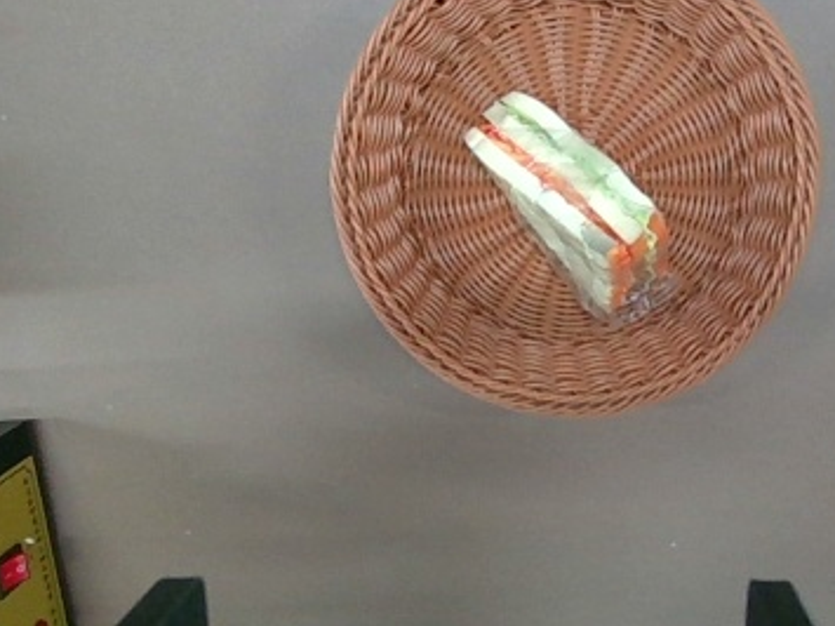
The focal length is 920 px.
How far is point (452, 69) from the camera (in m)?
0.57
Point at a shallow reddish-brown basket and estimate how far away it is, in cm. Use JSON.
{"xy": [605, 20], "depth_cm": 56.8}
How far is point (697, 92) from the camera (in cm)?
57.8
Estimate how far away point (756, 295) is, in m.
0.57
